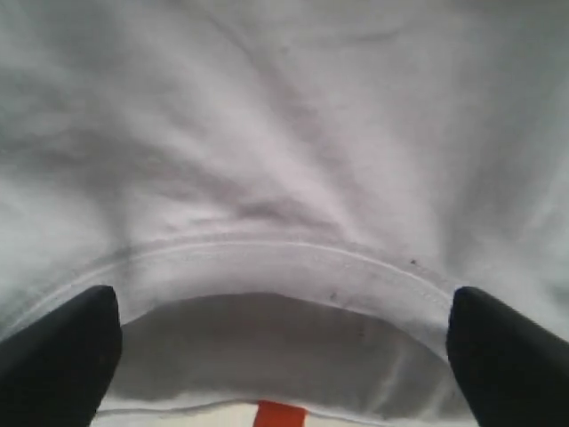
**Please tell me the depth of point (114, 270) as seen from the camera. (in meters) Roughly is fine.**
Roughly 0.15 m.

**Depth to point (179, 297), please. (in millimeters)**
Roughly 154 mm.

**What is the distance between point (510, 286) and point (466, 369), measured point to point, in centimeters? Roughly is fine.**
Roughly 5 cm.

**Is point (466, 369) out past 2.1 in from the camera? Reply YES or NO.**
YES.

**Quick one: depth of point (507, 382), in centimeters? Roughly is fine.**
Roughly 9 cm.

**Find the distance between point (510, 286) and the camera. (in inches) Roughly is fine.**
Roughly 6 in.

